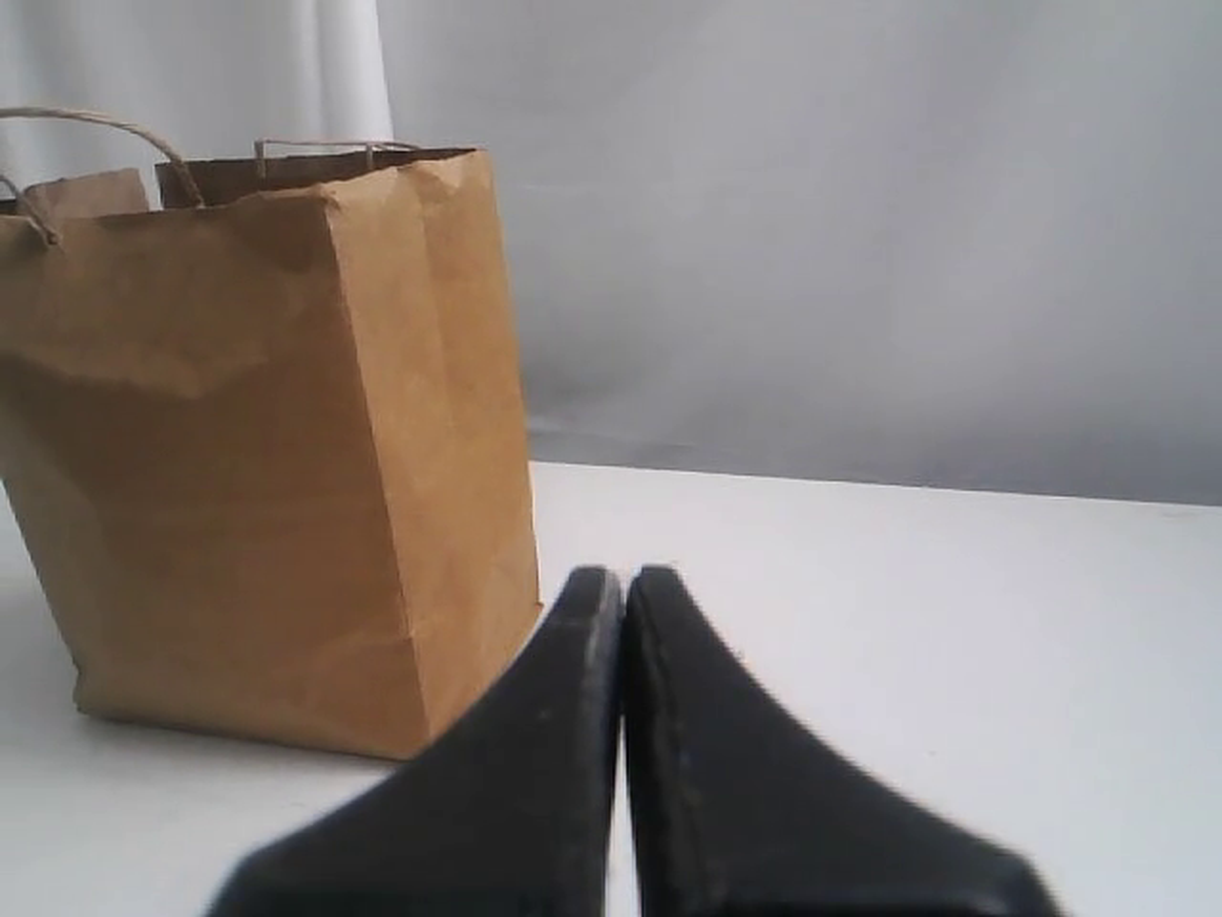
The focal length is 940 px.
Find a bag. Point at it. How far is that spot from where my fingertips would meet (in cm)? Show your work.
Where the fingertips would meet: pixel (621, 685), depth ≈ 12.0 cm
Bag: pixel (264, 419), depth ≈ 39.8 cm
Ahead = object depth - fingertip depth = 39.8 - 12.0 = 27.8 cm
Right of the fingertips ≈ -14.7 cm
Down from the fingertips ≈ -3.4 cm
Straight-line distance = √(ahead² + right² + down²) = √(27.8² + (-14.7)² + (-3.4)²) = 31.6 cm
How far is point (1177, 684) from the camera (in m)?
0.479
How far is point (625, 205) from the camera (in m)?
0.834
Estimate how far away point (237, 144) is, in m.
0.869
